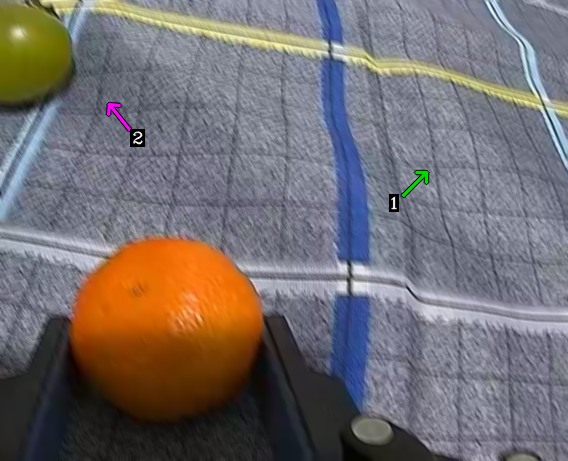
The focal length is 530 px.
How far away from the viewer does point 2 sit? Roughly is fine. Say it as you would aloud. One hundred sixty-eight millimetres
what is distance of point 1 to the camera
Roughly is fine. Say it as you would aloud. One hundred seventy-two millimetres
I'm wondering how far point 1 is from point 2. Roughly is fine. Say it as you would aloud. One hundred nine millimetres
